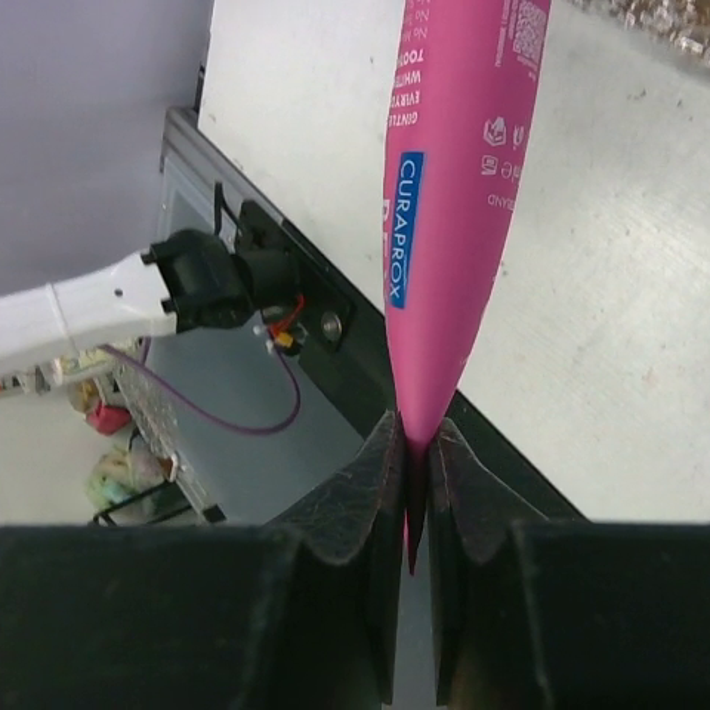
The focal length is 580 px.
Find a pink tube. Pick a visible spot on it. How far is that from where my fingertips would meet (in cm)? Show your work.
Where the fingertips would meet: pixel (415, 426), depth ≈ 14.9 cm
Pink tube: pixel (471, 52), depth ≈ 11.1 cm
Forward = object depth - fingertip depth = 11.1 - 14.9 = -3.8 cm
Right of the fingertips ≈ 1.1 cm
Down from the fingertips ≈ -7.6 cm
Straight-line distance = √(forward² + right² + down²) = √((-3.8)² + 1.1² + (-7.6)²) = 8.6 cm
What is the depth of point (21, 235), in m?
0.704
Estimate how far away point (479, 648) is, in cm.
5.3
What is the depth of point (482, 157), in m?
0.115
